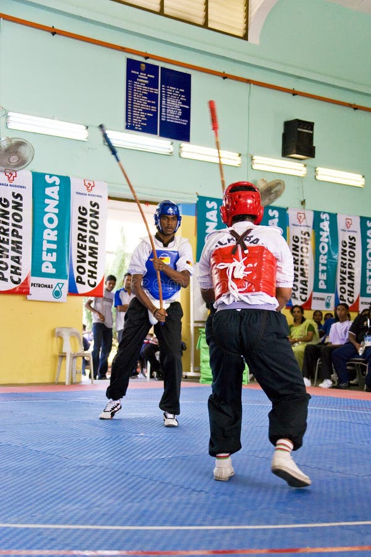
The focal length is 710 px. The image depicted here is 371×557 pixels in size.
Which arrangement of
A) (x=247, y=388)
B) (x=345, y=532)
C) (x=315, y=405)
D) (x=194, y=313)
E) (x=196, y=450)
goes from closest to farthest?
(x=345, y=532) → (x=196, y=450) → (x=315, y=405) → (x=247, y=388) → (x=194, y=313)

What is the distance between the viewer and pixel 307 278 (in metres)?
13.8

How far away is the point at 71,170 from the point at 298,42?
5635mm

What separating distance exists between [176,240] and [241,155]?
298 inches

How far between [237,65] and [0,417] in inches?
363

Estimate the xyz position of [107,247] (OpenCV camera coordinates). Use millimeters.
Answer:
(-2369, -953, 21703)

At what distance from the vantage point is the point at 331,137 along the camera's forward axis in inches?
574

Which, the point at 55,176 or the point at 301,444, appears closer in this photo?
the point at 301,444

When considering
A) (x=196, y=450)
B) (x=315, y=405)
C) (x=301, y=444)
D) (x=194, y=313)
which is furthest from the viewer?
(x=194, y=313)

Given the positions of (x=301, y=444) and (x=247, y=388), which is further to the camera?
(x=247, y=388)

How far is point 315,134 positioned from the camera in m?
14.4

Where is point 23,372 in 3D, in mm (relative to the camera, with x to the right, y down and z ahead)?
(-2490, 1447, 10906)

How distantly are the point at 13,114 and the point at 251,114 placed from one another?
4.72 meters

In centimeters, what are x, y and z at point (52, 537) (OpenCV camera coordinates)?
(-49, 95, 261)

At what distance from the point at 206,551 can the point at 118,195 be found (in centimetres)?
1012

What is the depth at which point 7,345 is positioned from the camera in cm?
1077

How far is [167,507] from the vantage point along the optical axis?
10.3 feet

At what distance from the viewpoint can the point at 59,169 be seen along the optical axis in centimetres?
1140

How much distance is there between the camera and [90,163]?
11703 mm

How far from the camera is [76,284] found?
11.4 metres

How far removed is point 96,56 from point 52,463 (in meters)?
9.04

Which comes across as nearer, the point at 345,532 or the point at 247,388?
the point at 345,532

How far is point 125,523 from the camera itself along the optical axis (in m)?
2.85
